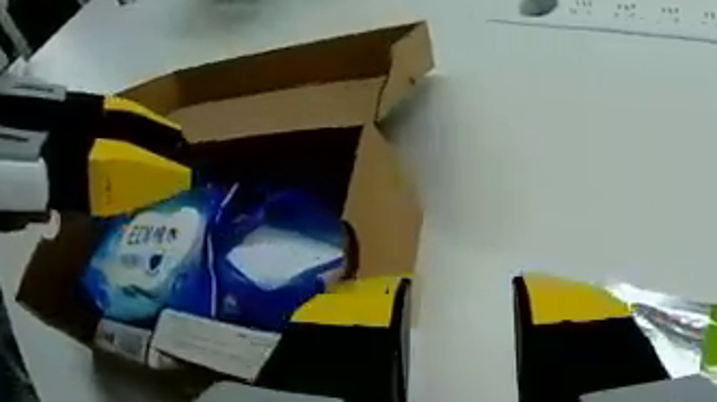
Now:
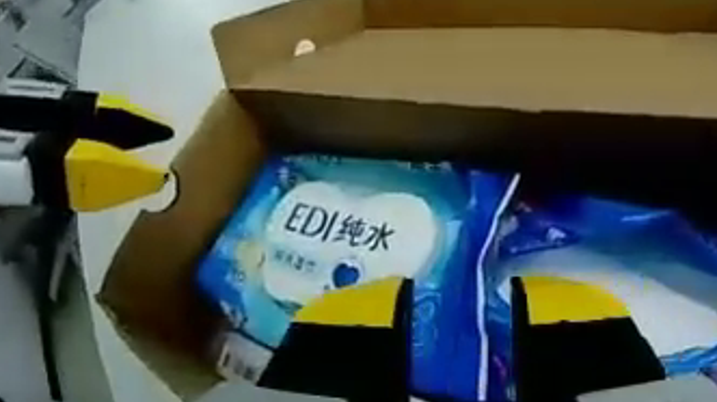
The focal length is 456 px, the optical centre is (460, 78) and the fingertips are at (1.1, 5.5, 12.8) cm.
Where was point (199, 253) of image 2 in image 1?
[81, 266]
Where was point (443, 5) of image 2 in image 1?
[223, 81]
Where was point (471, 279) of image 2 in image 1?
[206, 249]
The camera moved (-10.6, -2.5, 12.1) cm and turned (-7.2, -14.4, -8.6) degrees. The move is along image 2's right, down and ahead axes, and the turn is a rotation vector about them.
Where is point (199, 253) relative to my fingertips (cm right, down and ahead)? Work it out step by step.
Match in image 1: (81, 266)
Lens distortion: too large to triangulate
Depth ~ 21.8 cm
Right of the camera ~ -15.0 cm
Down from the camera ~ 10.1 cm
From the fingertips = (right, down, depth) - fingertips = (-15.0, 10.1, 21.8) - (1.1, 5.5, 12.8) = (-16.1, 4.6, 9.0) cm
Would closing now pinch that exact spot? no
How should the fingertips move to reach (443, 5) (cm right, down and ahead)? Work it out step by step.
Match in image 1: (223, 81)
Lens distortion: too large to triangulate
Depth ~ 34.0 cm
Right of the camera = (x - centre x) * depth / focal length = (443 - 460) * 34.0 / 456 = -1.3 cm
Down from the camera = (y - centre y) * depth / focal length = (5 - 78) * 34.0 / 456 = -5.4 cm
From the fingertips = (right, down, depth) - fingertips = (-1.3, -5.4, 34.0) - (1.1, 5.5, 12.8) = (-2.4, -10.9, 21.2) cm
Would closing now pinch that exact spot? no
